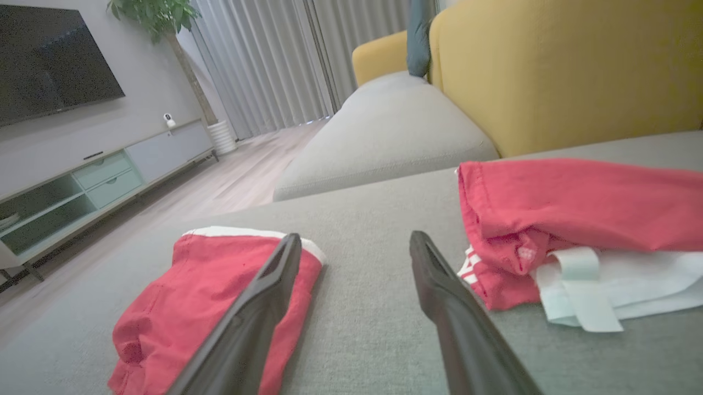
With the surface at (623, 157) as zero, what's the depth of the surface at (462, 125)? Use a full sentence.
Behind the surface at (623, 157), at a greater camera distance, sits the surface at (462, 125), by 13.8 inches.

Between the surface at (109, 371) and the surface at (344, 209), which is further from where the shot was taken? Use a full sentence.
As for the surface at (344, 209) and the surface at (109, 371), the farther away is the surface at (344, 209).

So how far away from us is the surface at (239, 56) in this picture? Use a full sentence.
Seen from the camera, the surface at (239, 56) lies at a depth of 136.7 inches.

